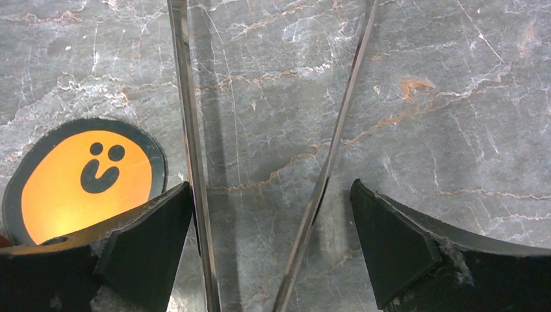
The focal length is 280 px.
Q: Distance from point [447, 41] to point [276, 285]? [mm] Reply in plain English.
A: The direct distance between point [276, 285] and point [447, 41] works out to 173 millimetres.
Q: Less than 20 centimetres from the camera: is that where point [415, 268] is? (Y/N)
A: Y
